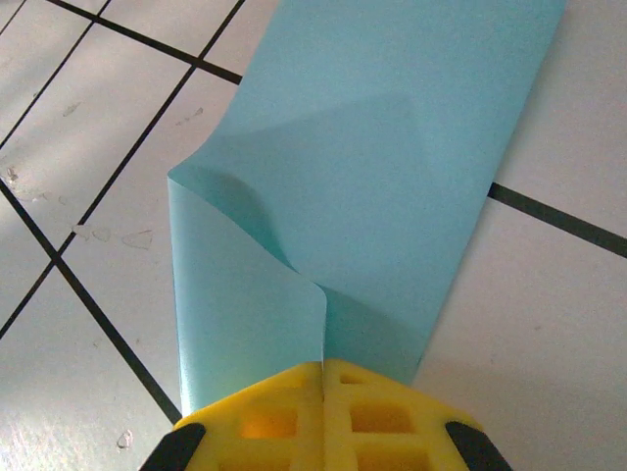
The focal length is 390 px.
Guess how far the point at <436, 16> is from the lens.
The camera's distance to the point at <436, 16> comes out to 119 millimetres.
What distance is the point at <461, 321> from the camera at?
The depth of the point at <461, 321> is 90 millimetres.
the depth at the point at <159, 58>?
The camera is separated from the point at <159, 58> by 175 millimetres.
